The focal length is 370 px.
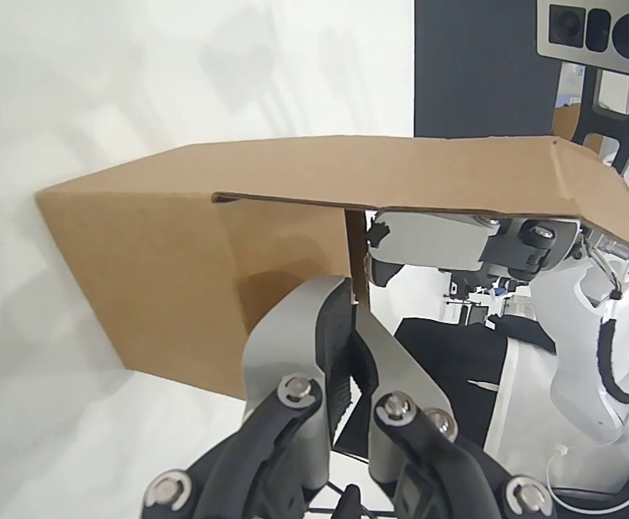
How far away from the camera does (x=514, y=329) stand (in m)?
0.758

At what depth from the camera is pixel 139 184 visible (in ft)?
0.408

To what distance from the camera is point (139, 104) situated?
6.63 inches

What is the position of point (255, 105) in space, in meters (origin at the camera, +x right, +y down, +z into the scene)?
(-0.035, -0.091, 0.236)

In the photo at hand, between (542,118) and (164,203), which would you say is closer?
(164,203)

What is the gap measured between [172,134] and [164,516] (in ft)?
0.539

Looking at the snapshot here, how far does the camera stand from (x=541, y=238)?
0.144 m

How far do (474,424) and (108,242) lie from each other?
73.5 centimetres

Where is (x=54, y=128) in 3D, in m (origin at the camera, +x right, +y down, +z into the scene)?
(-0.091, -0.046, 0.139)

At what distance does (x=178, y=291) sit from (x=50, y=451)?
0.283ft

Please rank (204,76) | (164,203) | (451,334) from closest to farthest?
(164,203) < (204,76) < (451,334)

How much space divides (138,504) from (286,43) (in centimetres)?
28.3

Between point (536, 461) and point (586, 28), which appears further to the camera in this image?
point (536, 461)

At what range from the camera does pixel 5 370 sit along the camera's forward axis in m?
0.125

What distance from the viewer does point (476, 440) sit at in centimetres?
64.8

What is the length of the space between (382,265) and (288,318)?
0.063 meters

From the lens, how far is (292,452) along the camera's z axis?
8.0 centimetres

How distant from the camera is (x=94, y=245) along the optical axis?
0.132 m

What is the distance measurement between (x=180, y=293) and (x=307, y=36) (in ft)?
0.762

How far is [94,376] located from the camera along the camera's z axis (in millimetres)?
154

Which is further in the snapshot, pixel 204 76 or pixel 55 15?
pixel 204 76

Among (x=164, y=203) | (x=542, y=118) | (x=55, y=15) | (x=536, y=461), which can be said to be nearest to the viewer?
(x=164, y=203)

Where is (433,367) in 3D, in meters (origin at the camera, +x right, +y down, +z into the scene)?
(0.258, 0.234, 0.760)
